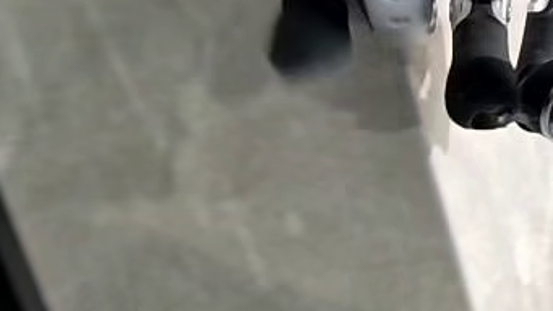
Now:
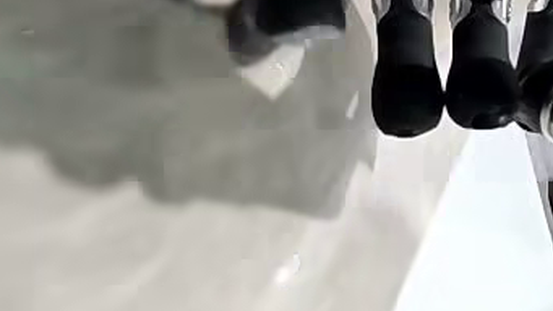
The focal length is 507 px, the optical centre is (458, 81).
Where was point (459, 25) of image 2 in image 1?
on the gripper
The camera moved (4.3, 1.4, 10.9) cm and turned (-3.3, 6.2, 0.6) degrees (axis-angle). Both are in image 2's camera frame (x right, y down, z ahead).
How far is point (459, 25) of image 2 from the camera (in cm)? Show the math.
Match in image 1: it moves with the camera, so can't triangulate
Depth by eye ≈ 14.3 cm
